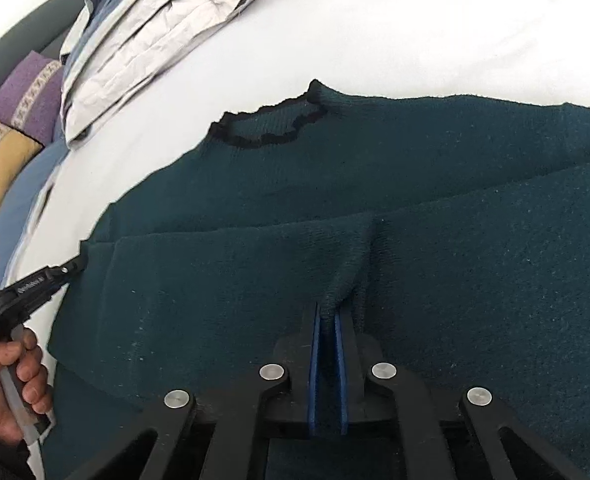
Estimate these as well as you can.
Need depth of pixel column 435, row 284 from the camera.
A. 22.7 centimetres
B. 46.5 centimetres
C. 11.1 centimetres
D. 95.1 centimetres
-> C
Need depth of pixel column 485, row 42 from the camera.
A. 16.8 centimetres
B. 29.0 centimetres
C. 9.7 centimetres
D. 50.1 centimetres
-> A
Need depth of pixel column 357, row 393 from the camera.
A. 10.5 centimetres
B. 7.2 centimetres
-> B
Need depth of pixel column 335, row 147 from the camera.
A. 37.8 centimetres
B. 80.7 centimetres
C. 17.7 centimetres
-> C
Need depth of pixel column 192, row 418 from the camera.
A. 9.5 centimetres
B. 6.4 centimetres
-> B
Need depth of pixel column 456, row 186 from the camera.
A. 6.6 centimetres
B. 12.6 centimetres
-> B
